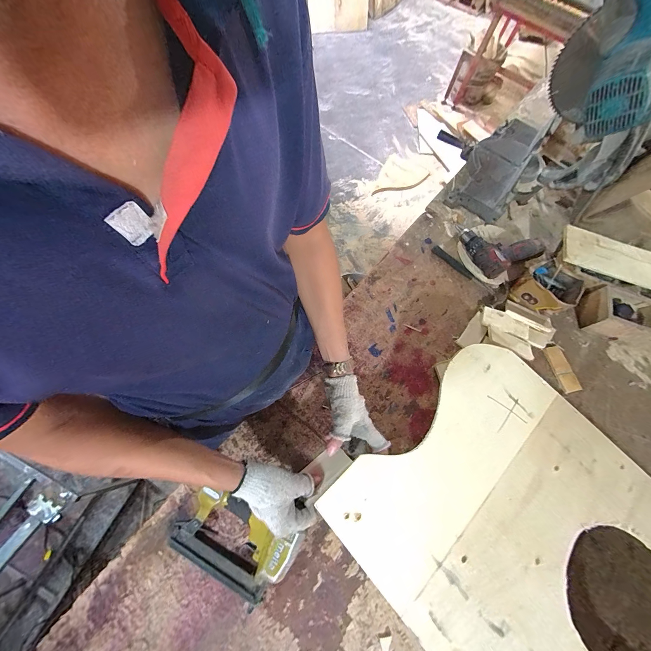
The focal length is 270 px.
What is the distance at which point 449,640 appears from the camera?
0.374 m

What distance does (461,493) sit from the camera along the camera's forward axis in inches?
17.10

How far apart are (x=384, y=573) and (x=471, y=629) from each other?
5.18 inches

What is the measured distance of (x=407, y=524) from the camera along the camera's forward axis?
1.376ft

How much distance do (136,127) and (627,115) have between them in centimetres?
81.8

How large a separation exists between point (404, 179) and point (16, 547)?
2.369 metres

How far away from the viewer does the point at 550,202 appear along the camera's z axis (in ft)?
2.835

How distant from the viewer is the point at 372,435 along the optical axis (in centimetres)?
46.4

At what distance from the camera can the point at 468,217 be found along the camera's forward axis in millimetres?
818

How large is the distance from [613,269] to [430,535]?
77.2cm

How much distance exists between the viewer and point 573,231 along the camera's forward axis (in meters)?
0.715

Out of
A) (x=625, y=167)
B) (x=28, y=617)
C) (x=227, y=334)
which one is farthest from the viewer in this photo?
(x=28, y=617)

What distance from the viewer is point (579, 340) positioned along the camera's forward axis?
67.6 centimetres

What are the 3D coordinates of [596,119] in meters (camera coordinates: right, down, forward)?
(0.559, -0.425, 0.566)

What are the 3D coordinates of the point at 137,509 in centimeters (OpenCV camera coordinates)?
(-73.5, 72.3, 107.5)

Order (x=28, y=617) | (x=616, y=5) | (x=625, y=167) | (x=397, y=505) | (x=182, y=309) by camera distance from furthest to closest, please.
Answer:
(x=28, y=617)
(x=625, y=167)
(x=616, y=5)
(x=397, y=505)
(x=182, y=309)

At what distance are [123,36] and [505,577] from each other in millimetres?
675

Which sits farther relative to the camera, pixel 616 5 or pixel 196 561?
pixel 616 5

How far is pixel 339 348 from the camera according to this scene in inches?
18.40

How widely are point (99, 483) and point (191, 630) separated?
0.994 meters

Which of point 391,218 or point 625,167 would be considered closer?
point 625,167

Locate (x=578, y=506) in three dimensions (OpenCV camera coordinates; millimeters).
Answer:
(403, 288, 437)
